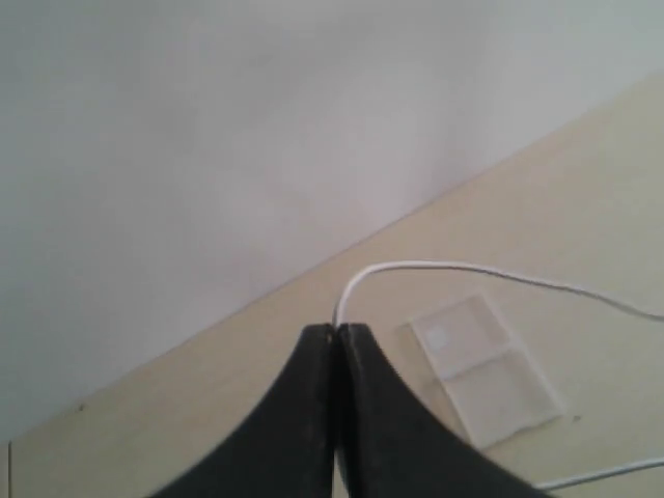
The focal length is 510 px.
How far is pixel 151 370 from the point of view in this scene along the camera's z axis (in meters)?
0.769

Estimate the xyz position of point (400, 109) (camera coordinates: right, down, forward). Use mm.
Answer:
(95, -156, 688)

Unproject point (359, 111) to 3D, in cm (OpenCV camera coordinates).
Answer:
(3.8, -14.7, 66.0)

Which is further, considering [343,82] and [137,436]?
[137,436]

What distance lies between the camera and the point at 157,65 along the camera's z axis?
0.516 m

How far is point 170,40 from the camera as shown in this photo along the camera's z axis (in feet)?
1.665

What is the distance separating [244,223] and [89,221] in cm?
18.8

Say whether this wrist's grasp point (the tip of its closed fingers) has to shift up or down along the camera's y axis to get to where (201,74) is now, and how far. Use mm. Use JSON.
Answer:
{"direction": "up", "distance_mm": 191}

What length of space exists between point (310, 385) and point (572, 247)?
2.324 ft

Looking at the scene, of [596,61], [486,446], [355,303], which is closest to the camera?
[486,446]

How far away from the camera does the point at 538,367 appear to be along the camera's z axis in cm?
61.2

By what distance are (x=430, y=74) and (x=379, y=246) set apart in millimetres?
273

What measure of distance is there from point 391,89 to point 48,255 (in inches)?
18.12

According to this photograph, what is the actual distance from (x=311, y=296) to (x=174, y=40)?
0.414 m

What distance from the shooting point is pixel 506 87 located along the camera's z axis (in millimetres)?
753

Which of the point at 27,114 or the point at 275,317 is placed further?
the point at 275,317

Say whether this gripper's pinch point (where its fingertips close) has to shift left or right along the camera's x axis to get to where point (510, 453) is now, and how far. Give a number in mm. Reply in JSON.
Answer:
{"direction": "right", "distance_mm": 194}

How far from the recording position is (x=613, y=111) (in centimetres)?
86.6

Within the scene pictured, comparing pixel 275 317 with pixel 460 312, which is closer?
pixel 460 312

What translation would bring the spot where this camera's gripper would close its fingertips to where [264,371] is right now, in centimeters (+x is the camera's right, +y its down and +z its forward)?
(-9.4, 17.2, 59.2)

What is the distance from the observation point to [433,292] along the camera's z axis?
2.368ft

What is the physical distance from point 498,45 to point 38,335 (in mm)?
715

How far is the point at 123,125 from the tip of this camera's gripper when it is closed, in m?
0.490

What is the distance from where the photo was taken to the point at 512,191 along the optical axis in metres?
0.808

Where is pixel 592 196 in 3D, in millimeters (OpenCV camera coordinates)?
(387, -43, 760)

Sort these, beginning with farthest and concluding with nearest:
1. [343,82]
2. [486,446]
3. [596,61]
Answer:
[596,61], [343,82], [486,446]

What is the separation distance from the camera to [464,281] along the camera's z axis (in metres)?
0.720
